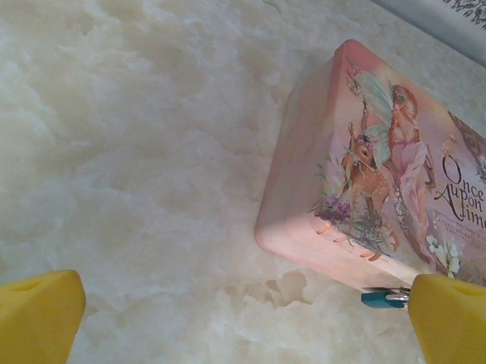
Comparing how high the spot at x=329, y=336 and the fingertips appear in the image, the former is lower.
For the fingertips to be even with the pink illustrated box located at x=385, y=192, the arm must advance 132 millimeters.
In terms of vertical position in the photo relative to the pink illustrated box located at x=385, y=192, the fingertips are further down.
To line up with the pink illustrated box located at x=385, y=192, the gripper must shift right.
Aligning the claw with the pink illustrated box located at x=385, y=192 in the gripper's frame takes 98 millimeters to the right and 44 millimeters down.
